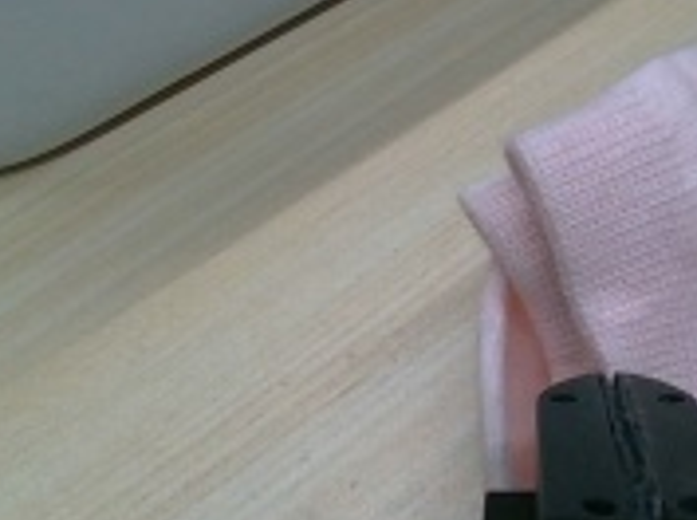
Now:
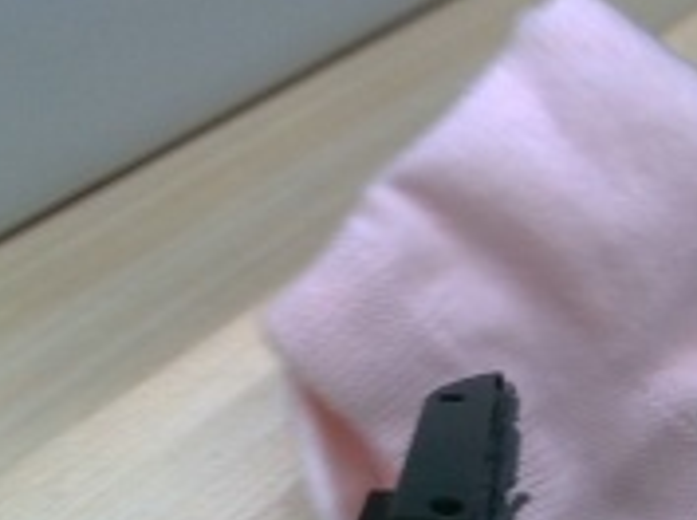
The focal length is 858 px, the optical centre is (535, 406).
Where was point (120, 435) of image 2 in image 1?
[201, 297]
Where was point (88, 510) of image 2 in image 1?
[171, 362]
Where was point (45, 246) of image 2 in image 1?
[137, 136]
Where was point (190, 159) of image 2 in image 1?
[271, 55]
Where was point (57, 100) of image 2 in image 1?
out of view
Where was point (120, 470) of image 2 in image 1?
[200, 328]
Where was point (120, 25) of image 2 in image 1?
out of view
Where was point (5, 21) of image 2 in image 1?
out of view
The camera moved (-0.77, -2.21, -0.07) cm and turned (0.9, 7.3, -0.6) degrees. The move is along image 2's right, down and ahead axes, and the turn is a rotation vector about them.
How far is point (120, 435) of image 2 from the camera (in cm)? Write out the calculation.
Match in image 1: (201, 297)
Lens distortion: small
Corrected for the turn = (201, 297) rotated by (-0.9, -7.3, 0.6) degrees = (70, 300)
Disparity in y = 300 - 435 = -135 px
Pixels from centre = 300 - 406 = -106 px
Depth = (focal length * move down - pixels from centre * move ahead) / disparity = (858 * (-2.21) - (-106) * (-0.07)) / (-135) = (-1896.18 - 7.42) / (-135) = -1903.6 / (-135) = 14.1 cm
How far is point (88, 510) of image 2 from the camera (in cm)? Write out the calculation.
Match in image 1: (171, 362)
Lens distortion: small
Corrected for the turn = (171, 362) rotated by (-0.9, -7.3, 0.6) degrees = (35, 368)
Disparity in y = 368 - 510 = -142 px
Pixels from centre = 368 - 406 = -38 px
Depth = (focal length * move down - pixels from centre * move ahead) / disparity = (858 * (-2.21) - (-38) * (-0.07)) / (-142) = (-1896.18 - 2.66) / (-142) = -1898.84 / (-142) = 13.4 cm
